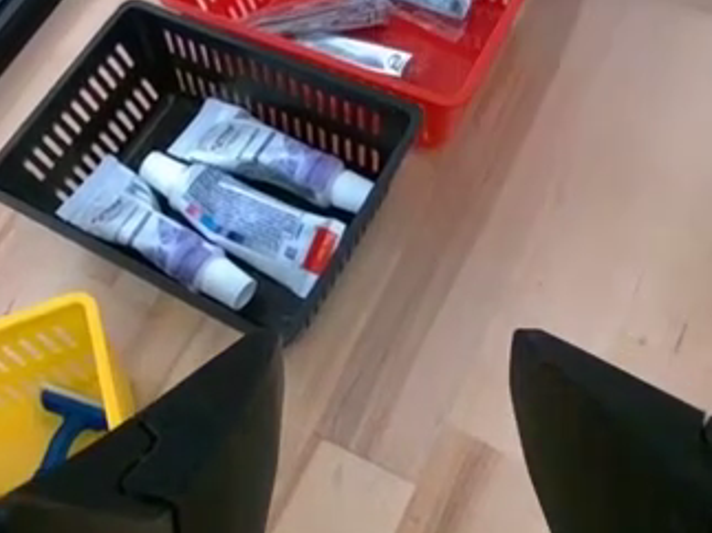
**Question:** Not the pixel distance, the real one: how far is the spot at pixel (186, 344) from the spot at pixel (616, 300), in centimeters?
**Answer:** Somewhere around 18.3 cm.

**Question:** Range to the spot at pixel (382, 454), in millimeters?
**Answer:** I'd estimate 285 mm.

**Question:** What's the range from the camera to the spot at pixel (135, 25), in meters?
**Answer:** Around 0.324 m.

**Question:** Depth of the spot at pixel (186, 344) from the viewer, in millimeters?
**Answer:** That's 311 mm.

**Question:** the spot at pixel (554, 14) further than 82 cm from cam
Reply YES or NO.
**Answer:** NO

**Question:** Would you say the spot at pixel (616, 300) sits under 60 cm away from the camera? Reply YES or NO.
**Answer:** YES

